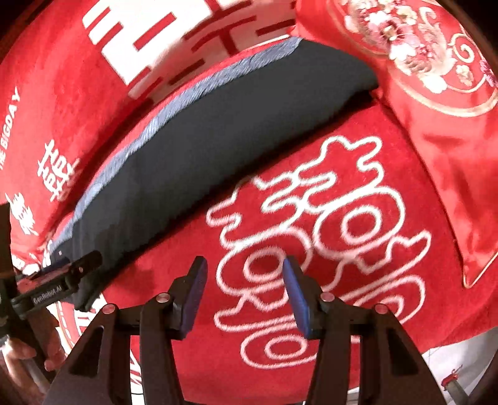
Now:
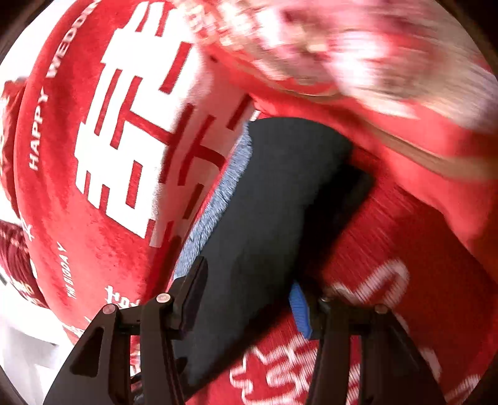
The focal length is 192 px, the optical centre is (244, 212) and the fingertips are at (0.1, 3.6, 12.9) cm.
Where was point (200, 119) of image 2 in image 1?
[248, 14]
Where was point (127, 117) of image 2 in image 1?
out of view
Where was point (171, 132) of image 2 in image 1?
[222, 8]
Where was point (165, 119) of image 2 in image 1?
out of view
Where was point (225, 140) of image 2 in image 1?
[246, 39]
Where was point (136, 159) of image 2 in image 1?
[174, 12]
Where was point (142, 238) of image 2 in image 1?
[125, 84]
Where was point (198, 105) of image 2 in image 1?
[255, 5]
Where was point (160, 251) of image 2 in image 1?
[132, 104]
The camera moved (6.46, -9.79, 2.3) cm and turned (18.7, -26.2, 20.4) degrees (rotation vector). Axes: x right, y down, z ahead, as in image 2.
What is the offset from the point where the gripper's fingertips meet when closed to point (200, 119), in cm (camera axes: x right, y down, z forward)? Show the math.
Same point in image 1: (248, 14)
Lens distortion: too large to triangulate
Depth ≈ 22.1 cm
Right of the camera ≈ -5.6 cm
Down from the camera ≈ -11.9 cm
Offset = (right, down, depth) - fingertips = (-5.6, -11.9, 22.1) - (0.1, 3.6, 12.9) = (-5.7, -15.5, 9.2) cm
Would the fingertips close on that exact spot? no
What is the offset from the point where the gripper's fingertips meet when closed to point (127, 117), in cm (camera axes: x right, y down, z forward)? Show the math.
Same point in image 1: out of view, so can't triangulate
Depth ≈ 20.8 cm
Right of the camera ≈ -16.5 cm
Down from the camera ≈ -13.3 cm
Offset = (right, down, depth) - fingertips = (-16.5, -13.3, 20.8) - (0.1, 3.6, 12.9) = (-16.6, -16.9, 7.9) cm
Would the fingertips close on that exact spot? no
